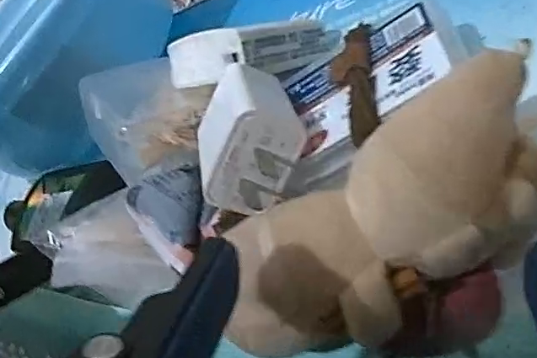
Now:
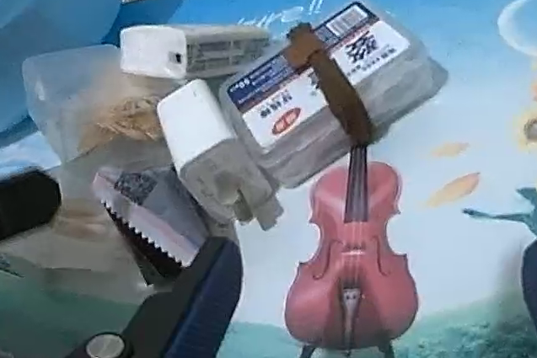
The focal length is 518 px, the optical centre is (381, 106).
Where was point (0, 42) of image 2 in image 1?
[52, 74]
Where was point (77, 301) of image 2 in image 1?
hidden
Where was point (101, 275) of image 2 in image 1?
hidden
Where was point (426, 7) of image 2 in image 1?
out of view
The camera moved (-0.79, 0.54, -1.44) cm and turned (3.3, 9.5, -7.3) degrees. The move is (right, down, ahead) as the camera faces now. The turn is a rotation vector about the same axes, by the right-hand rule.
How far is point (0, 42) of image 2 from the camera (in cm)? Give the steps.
Match in image 1: (52, 74)
Lens distortion: too large to triangulate
Depth ≈ 23.0 cm
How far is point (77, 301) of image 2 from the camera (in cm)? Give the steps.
Match in image 1: hidden, so can't triangulate
Depth ≈ 18.1 cm
